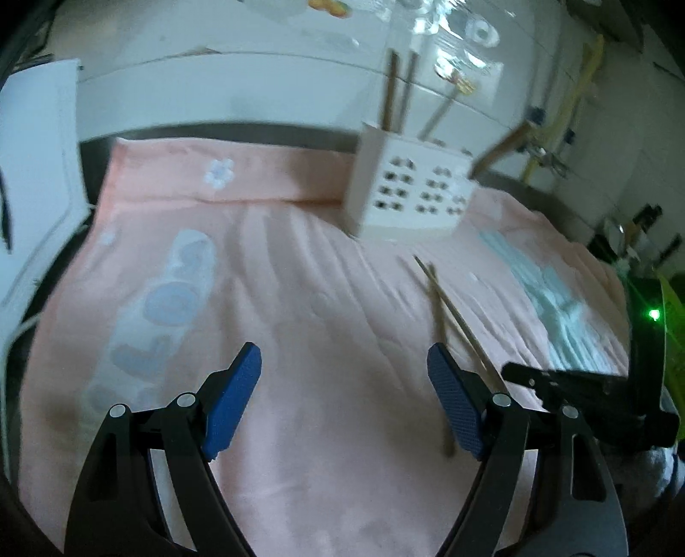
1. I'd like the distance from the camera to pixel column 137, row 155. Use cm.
24 cm.
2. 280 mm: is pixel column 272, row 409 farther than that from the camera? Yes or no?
No
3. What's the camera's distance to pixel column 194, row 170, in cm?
I'd say 30 cm.
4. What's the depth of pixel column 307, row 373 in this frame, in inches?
It's about 7 in away.
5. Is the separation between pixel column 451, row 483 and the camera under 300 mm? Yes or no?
Yes
